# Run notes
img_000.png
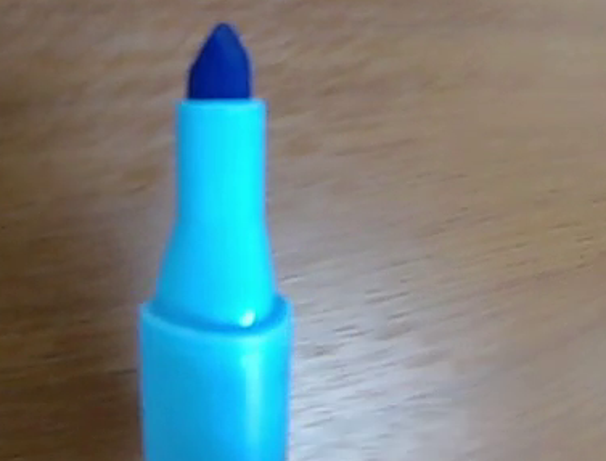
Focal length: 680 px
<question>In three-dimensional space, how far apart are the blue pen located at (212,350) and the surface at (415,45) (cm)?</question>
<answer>Best guess: 9.4 centimeters.</answer>
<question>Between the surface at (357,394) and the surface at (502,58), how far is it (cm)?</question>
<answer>I get 7.8 centimeters.</answer>
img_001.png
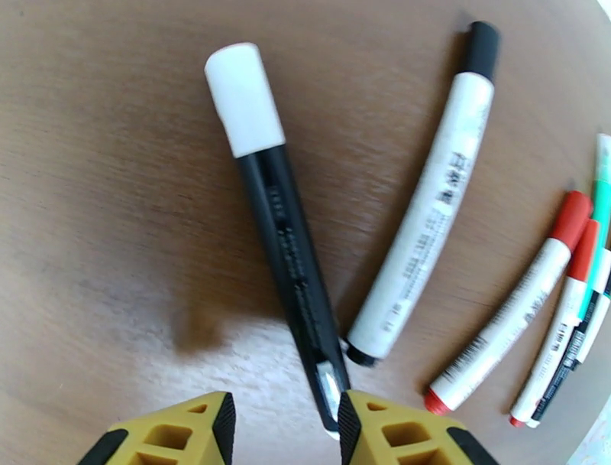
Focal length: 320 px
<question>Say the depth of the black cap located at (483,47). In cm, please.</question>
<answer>Roughly 8.7 centimeters from the viewpoint.</answer>
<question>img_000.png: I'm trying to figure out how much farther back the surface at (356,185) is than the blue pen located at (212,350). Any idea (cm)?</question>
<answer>The gap is 7.2 centimeters.</answer>
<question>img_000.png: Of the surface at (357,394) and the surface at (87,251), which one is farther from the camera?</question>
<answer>The surface at (357,394) lies farther out.</answer>
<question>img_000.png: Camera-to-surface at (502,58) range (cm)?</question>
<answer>Depth: 14.2 centimeters.</answer>
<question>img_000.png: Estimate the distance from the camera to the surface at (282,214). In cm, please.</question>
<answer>Its depth is about 12.1 centimeters.</answer>
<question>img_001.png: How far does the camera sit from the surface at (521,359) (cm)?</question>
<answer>Looks like 14.4 centimeters.</answer>
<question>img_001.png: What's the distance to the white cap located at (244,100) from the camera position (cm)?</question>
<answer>About 8.0 centimeters.</answer>
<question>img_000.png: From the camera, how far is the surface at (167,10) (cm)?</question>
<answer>About 10.7 centimeters from the camera.</answer>
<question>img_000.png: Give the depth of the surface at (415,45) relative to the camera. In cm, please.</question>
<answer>It's 13.1 centimeters away.</answer>
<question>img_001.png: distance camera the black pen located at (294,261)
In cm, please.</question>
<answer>9.1 centimeters, roughly.</answer>
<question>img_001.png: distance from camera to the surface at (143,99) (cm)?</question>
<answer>Depth: 8.7 centimeters.</answer>
